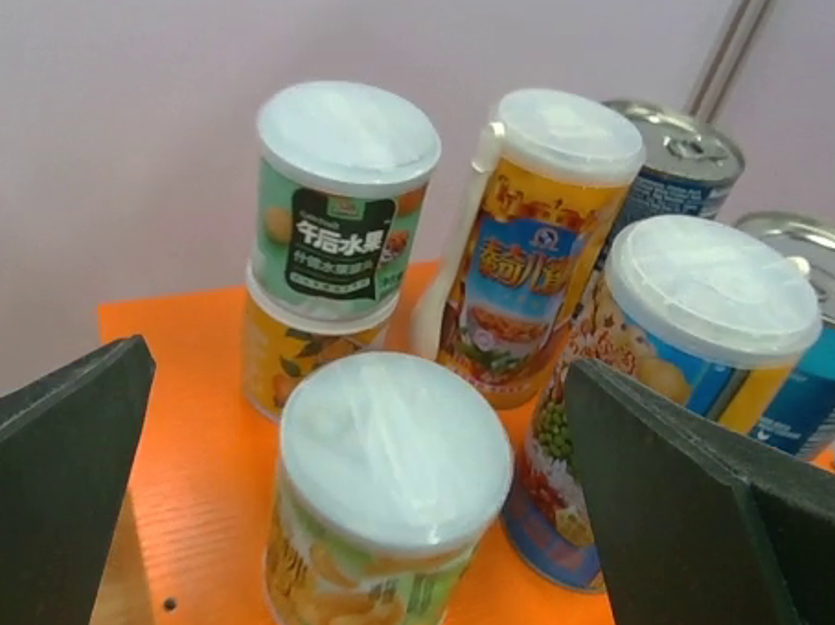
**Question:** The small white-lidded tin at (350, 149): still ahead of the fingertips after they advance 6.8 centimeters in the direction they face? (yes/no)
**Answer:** yes

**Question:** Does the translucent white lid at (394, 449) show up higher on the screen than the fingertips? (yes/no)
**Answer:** no

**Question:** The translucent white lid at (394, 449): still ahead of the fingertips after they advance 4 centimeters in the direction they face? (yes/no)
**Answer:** no

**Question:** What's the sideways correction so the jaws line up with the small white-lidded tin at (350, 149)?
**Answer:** 0.5 centimeters left

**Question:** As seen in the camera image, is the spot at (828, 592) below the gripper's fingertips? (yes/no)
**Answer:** yes

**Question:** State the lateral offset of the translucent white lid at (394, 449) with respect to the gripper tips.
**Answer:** 1.1 centimeters right

